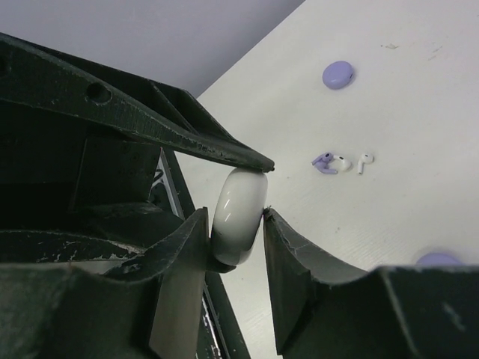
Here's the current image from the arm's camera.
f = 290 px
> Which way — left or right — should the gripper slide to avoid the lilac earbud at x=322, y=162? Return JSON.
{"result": "left"}
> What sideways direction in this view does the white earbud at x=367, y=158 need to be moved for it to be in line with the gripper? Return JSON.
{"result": "left"}
